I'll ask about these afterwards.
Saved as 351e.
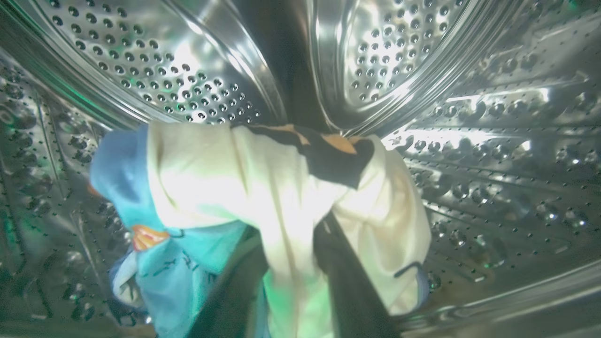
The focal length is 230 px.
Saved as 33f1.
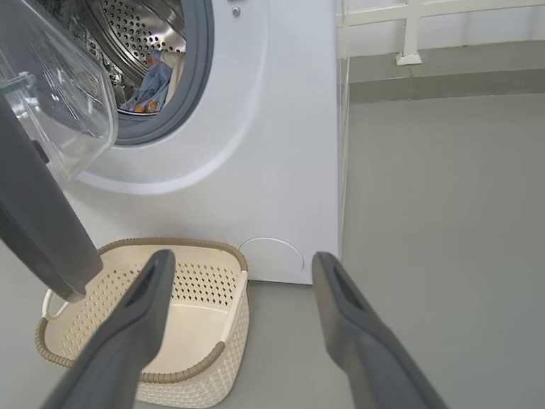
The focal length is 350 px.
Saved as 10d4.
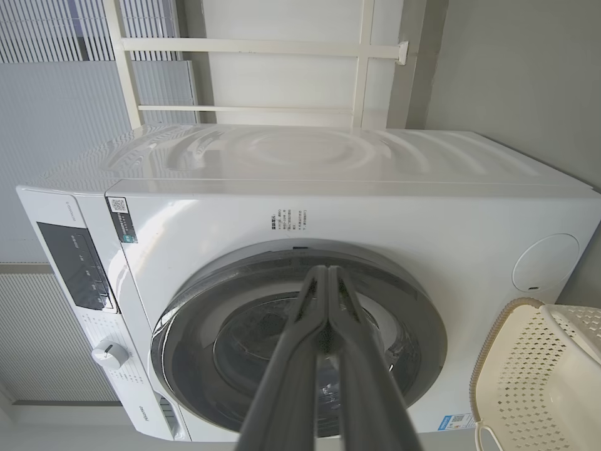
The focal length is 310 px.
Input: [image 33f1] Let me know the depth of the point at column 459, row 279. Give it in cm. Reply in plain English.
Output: The point at column 459, row 279 sits 56.0 centimeters from the camera.
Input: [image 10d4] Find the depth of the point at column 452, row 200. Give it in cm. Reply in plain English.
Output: The z-distance from the camera to the point at column 452, row 200 is 36.3 centimeters.
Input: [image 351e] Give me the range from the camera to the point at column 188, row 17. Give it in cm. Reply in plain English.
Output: In camera coordinates, the point at column 188, row 17 has a depth of 18.2 centimeters.
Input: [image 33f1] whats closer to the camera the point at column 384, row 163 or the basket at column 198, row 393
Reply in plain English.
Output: Between the point at column 384, row 163 and the basket at column 198, row 393, the one closer to the camera is the basket at column 198, row 393.
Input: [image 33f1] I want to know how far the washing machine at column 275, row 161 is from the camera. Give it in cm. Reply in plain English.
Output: The distance from the camera to the washing machine at column 275, row 161 is 43.1 centimeters.
